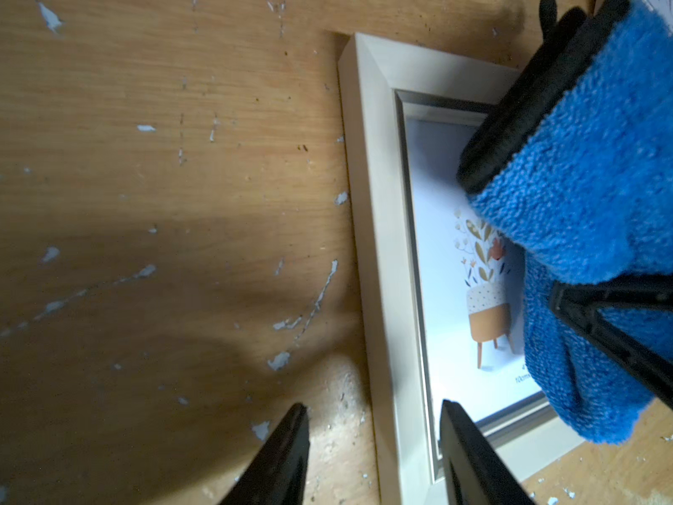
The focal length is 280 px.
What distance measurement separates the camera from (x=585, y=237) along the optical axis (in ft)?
0.27

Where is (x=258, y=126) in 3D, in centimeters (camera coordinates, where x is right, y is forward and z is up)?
(-3.1, 11.8, 4.7)

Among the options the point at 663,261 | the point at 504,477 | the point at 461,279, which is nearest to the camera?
the point at 504,477

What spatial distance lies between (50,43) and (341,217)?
10.9 cm

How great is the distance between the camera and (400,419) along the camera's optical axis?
11.5 cm

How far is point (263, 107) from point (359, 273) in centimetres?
7.6

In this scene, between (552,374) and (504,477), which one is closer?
(504,477)

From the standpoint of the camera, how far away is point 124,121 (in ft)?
0.35

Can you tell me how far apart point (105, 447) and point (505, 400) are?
173 mm

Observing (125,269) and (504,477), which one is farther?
(125,269)

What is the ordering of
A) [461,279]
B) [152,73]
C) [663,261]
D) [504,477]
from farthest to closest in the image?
[461,279] → [152,73] → [663,261] → [504,477]

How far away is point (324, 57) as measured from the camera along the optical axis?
126 mm

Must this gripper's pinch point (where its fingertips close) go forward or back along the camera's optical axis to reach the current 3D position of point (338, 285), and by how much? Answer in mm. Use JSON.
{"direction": "forward", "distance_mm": 31}

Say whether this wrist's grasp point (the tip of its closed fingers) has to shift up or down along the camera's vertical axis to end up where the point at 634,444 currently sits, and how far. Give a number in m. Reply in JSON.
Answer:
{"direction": "down", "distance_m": 0.093}

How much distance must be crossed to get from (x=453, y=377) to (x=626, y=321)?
0.07 metres

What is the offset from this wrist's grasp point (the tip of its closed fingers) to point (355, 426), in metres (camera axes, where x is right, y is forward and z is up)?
(-0.001, 0.033, -0.023)

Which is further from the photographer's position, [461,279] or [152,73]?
[461,279]

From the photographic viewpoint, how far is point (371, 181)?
0.11 m

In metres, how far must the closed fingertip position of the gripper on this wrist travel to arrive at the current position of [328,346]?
0.03

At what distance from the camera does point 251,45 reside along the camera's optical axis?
11.8 cm

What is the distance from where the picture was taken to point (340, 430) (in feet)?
0.41

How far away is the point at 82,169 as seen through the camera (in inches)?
4.02

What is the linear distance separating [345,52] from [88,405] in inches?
6.03

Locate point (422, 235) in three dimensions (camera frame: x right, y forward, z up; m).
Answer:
(0.041, 0.128, 0.007)

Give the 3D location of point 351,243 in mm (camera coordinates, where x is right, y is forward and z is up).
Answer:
(7, 128, 4)

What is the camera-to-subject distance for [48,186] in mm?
99

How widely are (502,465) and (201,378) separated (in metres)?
0.10
